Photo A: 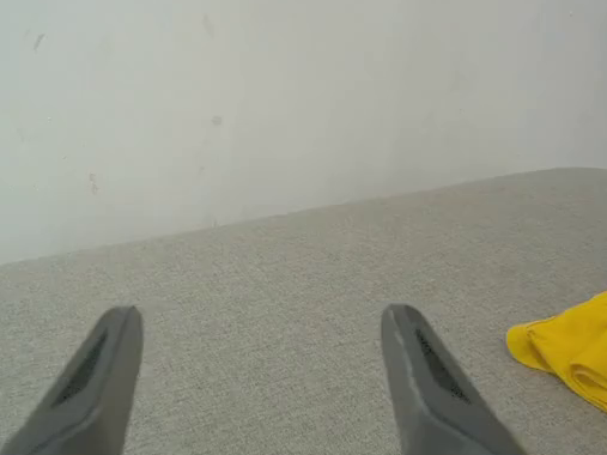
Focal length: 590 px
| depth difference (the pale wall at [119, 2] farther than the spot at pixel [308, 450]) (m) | 0.249 |
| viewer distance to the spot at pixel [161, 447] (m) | 0.243 |
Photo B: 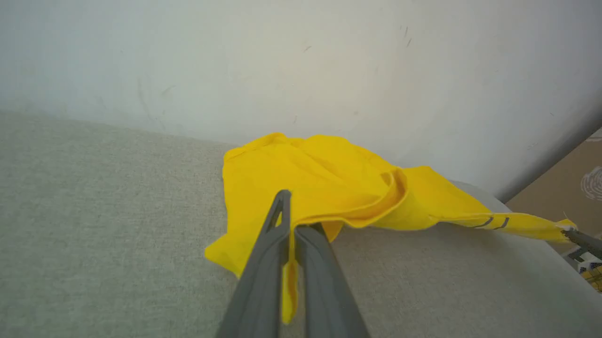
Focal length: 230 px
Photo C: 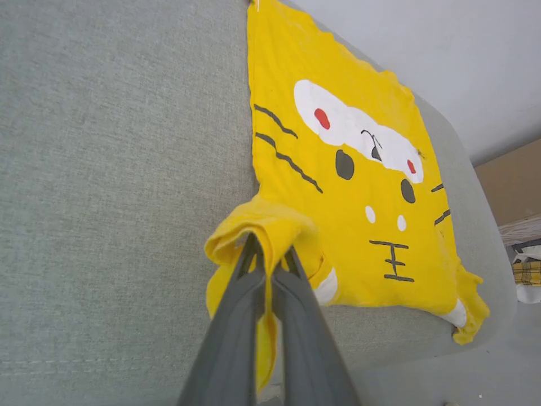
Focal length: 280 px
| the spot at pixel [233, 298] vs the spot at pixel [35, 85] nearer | spot at pixel [233, 298] |
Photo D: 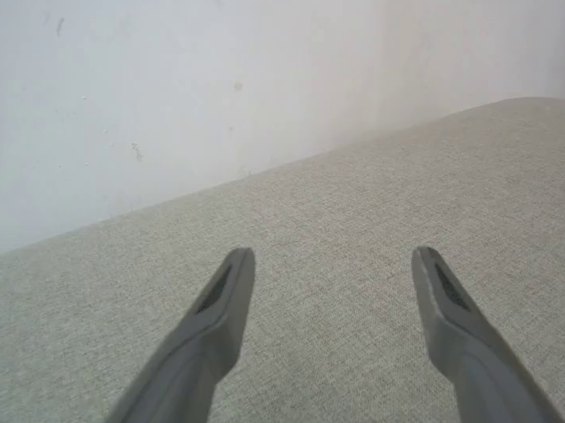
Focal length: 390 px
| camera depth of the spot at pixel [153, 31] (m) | 0.397 |
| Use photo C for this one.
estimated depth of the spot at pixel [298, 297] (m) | 0.071 |
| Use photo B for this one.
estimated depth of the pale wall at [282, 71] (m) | 0.403 |
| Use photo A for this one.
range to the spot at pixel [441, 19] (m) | 0.655 |
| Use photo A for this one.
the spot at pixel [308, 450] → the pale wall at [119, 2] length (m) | 0.407 |
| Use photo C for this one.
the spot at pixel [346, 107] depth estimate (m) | 0.332 |
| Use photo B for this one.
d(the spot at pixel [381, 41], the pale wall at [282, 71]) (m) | 0.184 |
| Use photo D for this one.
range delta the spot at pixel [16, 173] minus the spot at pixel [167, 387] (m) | 0.336 |
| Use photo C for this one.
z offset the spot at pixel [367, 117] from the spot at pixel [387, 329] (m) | 0.061 |
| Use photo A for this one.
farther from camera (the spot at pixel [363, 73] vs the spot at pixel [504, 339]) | spot at pixel [363, 73] |
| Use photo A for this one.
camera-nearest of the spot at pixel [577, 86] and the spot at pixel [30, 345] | spot at pixel [30, 345] |
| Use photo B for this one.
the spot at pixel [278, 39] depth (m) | 0.369 |
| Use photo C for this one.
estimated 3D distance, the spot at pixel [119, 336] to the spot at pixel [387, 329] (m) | 0.256 |
